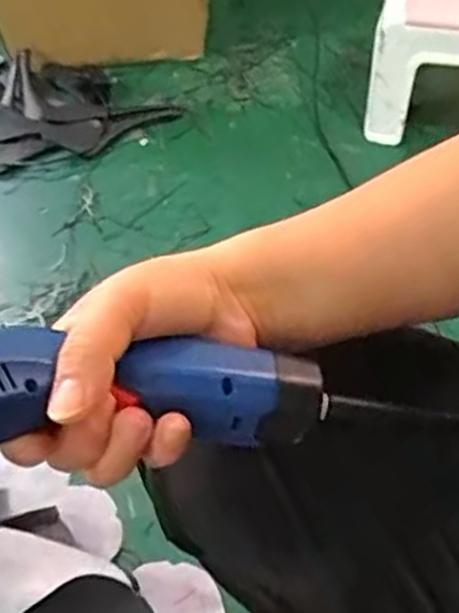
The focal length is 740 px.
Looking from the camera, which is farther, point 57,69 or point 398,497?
point 57,69

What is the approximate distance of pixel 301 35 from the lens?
1.342 m

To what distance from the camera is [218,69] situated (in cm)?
130.9

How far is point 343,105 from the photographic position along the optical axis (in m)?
1.214

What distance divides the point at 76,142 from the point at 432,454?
3.113 ft

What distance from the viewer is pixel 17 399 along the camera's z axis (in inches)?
11.09

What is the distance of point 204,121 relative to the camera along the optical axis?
4.058 feet

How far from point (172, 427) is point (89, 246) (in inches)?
31.10

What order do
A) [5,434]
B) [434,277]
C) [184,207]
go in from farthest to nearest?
[184,207], [434,277], [5,434]

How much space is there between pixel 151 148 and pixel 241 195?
20.0 centimetres

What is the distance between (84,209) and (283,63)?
0.478 m

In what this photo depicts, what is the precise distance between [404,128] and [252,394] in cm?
88.9

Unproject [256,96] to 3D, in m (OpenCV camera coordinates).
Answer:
(0.047, -0.365, 1.257)

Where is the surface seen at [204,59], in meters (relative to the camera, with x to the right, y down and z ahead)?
(-0.046, -0.452, 1.325)

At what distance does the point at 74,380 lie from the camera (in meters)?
0.283

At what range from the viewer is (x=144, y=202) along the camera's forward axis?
3.676 feet

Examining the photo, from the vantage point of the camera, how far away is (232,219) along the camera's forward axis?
107.3 cm

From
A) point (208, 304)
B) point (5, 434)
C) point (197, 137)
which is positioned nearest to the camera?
point (5, 434)

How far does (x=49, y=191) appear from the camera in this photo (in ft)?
3.764

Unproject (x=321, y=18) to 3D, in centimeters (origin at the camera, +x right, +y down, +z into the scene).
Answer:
(17.2, -54.0, 135.2)

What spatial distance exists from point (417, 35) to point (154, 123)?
454mm

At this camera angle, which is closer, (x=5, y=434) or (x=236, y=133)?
(x=5, y=434)
